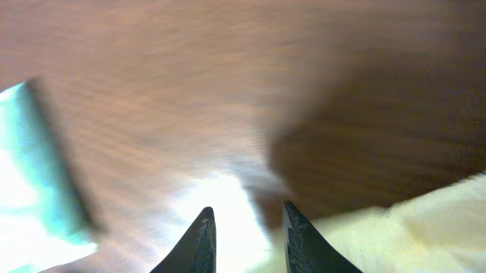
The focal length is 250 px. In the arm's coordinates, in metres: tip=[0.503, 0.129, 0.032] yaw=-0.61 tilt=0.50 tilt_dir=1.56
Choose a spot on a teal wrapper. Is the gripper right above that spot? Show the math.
Teal wrapper: at (46, 233)
Where the gripper would land: (262, 199)
Offset right in the image ≈ -0.127 m
Offset up in the image ≈ -0.026 m
Image right, in the arm's axes = (cos(yaw), sin(yaw)) = (cos(-0.61), sin(-0.61)) = (0.820, -0.573)
Image up, in the arm's axes = (-sin(yaw), cos(yaw)) = (0.573, 0.820)
Move = offset right * image right + offset up * image up = -0.127 * (0.820, -0.573) + (-0.026) * (0.573, 0.820) = (-0.119, 0.051) m
New position = tip + move = (0.503, 0.129) + (-0.119, 0.051) = (0.384, 0.180) m
Distance to move = sqrt((-0.119)^2 + 0.051^2) = 0.129 m
Lined up (within 0.02 m)? 0.129 >= 0.02, so no
